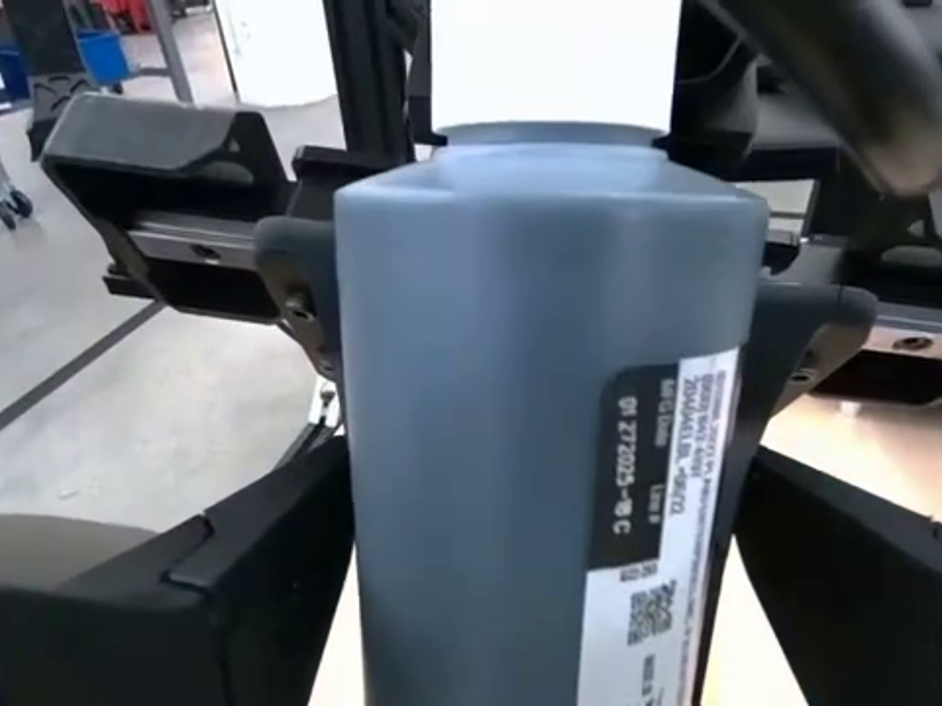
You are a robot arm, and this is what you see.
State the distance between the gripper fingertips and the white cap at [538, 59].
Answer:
Distance from the claw tips to the white cap at [538, 59] is estimated at 2.5 in.
